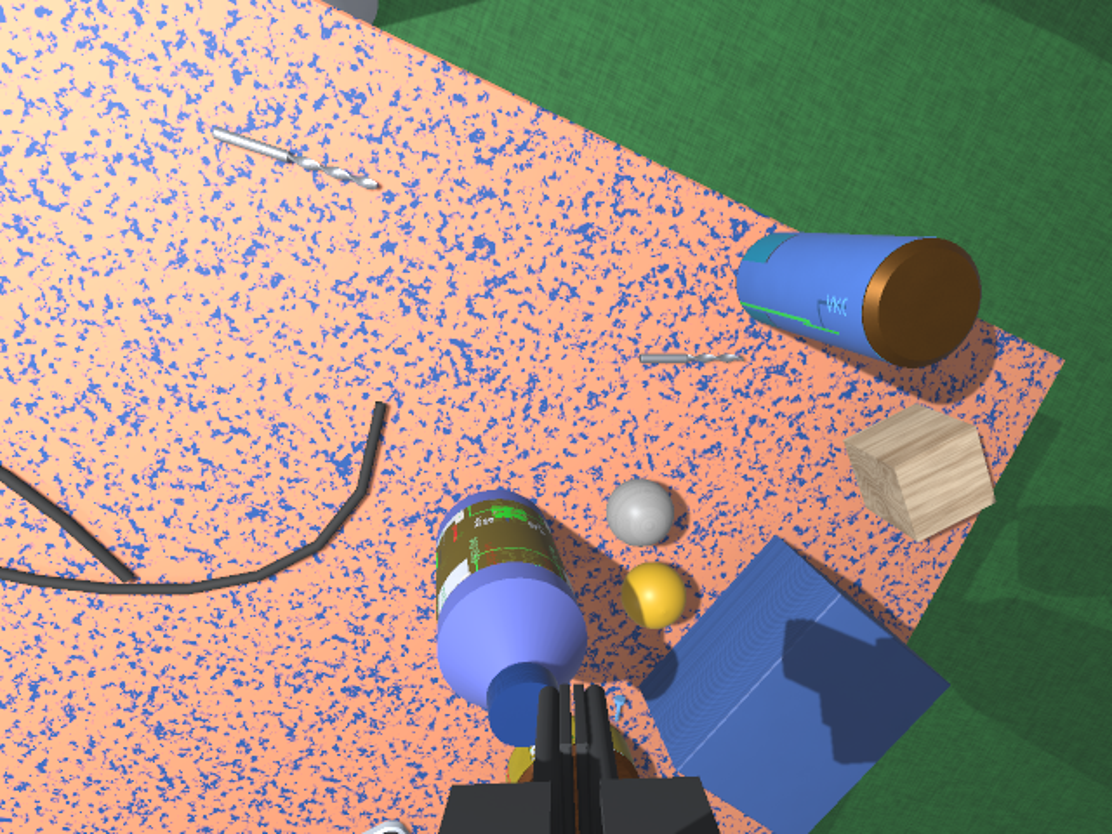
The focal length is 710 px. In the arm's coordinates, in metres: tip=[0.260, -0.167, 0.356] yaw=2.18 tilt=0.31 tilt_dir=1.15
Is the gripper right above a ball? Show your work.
Ball: at (640, 513)
Going straight down, the gripper lands at: (484, 409)
Offset right in the image: about 0.081 m
Offset up in the image: about -0.057 m
Image right, in the arm's axes = (cos(yaw), sin(yaw)) = (cos(2.18), sin(2.18)) = (-0.572, 0.820)
Image up, in the arm's axes = (-sin(yaw), cos(yaw)) = (-0.820, -0.572)
Move = offset right * image right + offset up * image up = 0.081 * (-0.572, 0.820) + (-0.057) * (-0.820, -0.572) = (0.000, 0.099) m
Goal = tip + move = (0.260, -0.167) + (0.000, 0.099) = (0.260, -0.068) m
Distance to move = sqrt(0.000^2 + 0.099^2) = 0.099 m
Lined up (within 0.02 m)? 0.099 >= 0.02, so no
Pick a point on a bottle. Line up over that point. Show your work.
Bottle: at (504, 610)
Going straight down, the gripper lands at: (484, 409)
Offset right in the image: about -0.003 m
Offset up in the image: about -0.057 m
Image right, in the arm's axes = (cos(yaw), sin(yaw)) = (cos(2.18), sin(2.18)) = (-0.572, 0.820)
Image up, in the arm's axes = (-sin(yaw), cos(yaw)) = (-0.820, -0.572)
Move = offset right * image right + offset up * image up = -0.003 * (-0.572, 0.820) + (-0.057) * (-0.820, -0.572) = (0.048, 0.030) m
Goal = tip + move = (0.260, -0.167) + (0.048, 0.030) = (0.308, -0.137) m
Distance to move = sqrt(0.048^2 + 0.030^2) = 0.057 m
Already lined up (within 0.02 m)? 0.057 >= 0.02, so no
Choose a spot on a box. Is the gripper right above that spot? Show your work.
Box: at (786, 692)
Going straight down, the gripper lands at: (484, 409)
Offset right in the image: about 0.153 m
Offset up in the image: about -0.157 m
Image right, in the arm's axes = (cos(yaw), sin(yaw)) = (cos(2.18), sin(2.18)) = (-0.572, 0.820)
Image up, in the arm's axes = (-sin(yaw), cos(yaw)) = (-0.820, -0.572)
Move = offset right * image right + offset up * image up = 0.153 * (-0.572, 0.820) + (-0.157) * (-0.820, -0.572) = (0.041, 0.215) m
Goal = tip + move = (0.260, -0.167) + (0.041, 0.215) = (0.301, 0.048) m
Distance to move = sqrt(0.041^2 + 0.215^2) = 0.219 m
Lined up (within 0.02 m)? 0.219 >= 0.02, so no
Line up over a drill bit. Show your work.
Drill bit: at (687, 358)
Going straight down, the gripper lands at: (484, 409)
Offset right in the image: about 0.119 m
Offset up in the image: about 0.022 m
Image right, in the arm's axes = (cos(yaw), sin(yaw)) = (cos(2.18), sin(2.18)) = (-0.572, 0.820)
Image up, in the arm's axes = (-sin(yaw), cos(yaw)) = (-0.820, -0.572)
Move = offset right * image right + offset up * image up = 0.119 * (-0.572, 0.820) + 0.022 * (-0.820, -0.572) = (-0.086, 0.085) m
Goal = tip + move = (0.260, -0.167) + (-0.086, 0.085) = (0.174, -0.082) m
Distance to move = sqrt((-0.086)^2 + 0.085^2) = 0.121 m
Already lined up (within 0.02 m)? 0.121 >= 0.02, so no
